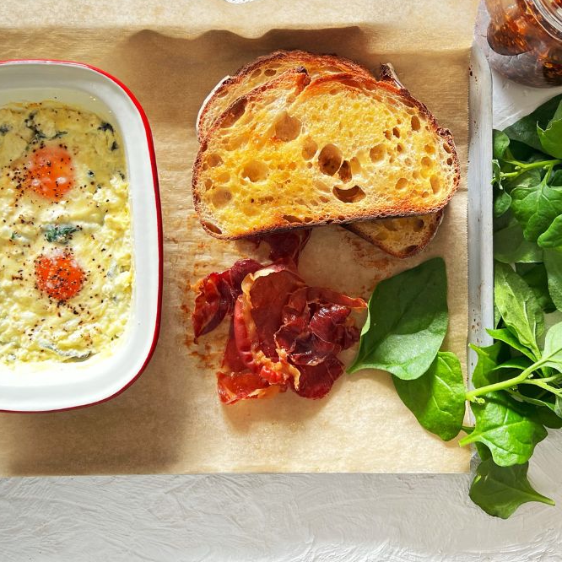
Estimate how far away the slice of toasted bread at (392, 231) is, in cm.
59.5
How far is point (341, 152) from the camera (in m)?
0.584
